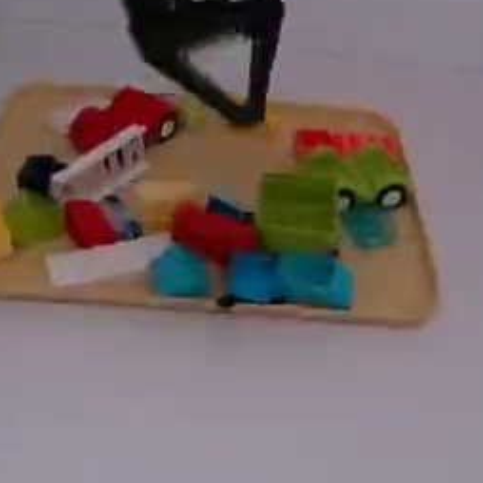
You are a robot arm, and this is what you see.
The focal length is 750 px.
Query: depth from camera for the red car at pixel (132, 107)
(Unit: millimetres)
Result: Maybe 682 mm.
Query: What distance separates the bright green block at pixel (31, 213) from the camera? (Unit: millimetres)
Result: Approximately 572 mm.
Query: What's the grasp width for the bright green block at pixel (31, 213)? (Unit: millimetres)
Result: About 43 mm, judging by the image.
